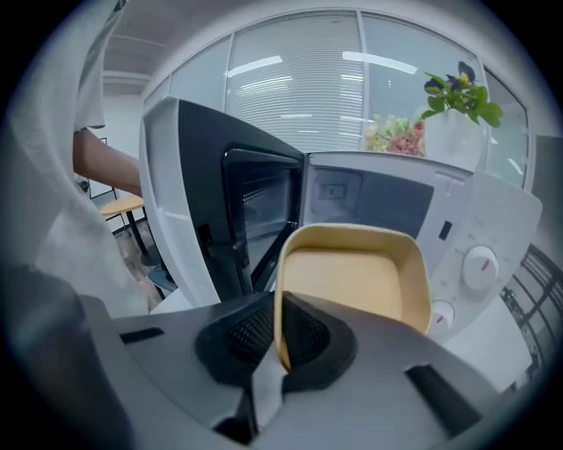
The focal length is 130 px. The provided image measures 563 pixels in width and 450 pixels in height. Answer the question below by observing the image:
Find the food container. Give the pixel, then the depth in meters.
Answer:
[352,282], 0.136 meters

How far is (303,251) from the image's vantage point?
0.141 metres

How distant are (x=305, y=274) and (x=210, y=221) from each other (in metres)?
0.105

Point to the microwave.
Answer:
[493,220]

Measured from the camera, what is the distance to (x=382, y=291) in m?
0.133

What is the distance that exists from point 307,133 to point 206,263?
1002mm

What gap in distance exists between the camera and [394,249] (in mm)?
143

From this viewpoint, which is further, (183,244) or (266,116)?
(266,116)

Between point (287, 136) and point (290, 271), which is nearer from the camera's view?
point (290, 271)

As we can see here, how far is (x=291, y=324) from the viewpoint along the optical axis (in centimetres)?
8.9

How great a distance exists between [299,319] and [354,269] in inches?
3.73

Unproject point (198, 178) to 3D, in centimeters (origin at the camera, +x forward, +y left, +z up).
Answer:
(6.1, 4.5, 2.5)

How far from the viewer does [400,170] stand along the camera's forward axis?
0.141 metres

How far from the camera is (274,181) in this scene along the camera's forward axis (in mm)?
230

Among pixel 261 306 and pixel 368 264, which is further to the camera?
pixel 368 264

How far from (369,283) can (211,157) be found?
0.193 meters

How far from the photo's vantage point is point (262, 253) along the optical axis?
0.755 ft

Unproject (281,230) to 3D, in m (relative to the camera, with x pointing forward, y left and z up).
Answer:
(0.318, 0.004, -0.013)

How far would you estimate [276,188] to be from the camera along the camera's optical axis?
0.247 meters
